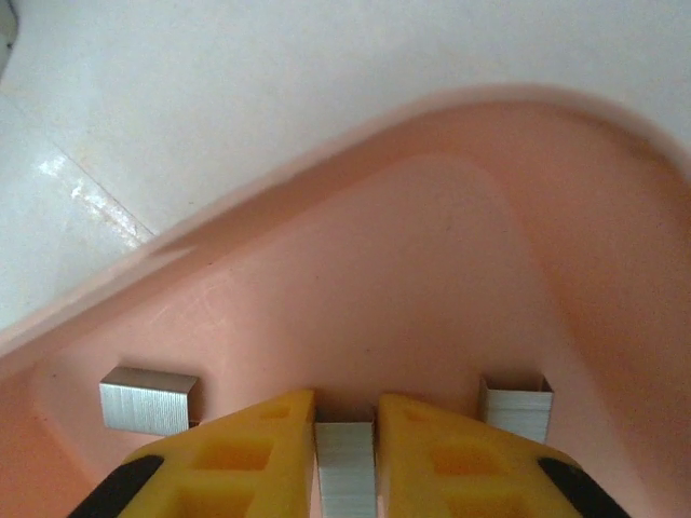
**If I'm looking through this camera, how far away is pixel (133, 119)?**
Looks like 3.1 in.

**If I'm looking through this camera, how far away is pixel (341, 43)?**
Looks like 2.8 in.

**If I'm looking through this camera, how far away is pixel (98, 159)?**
Looks like 3.2 in.

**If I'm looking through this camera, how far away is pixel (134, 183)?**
Looks like 3.2 in.

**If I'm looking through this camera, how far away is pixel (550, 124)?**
Looks like 2.8 in.

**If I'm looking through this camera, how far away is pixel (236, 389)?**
Looks like 3.7 in.

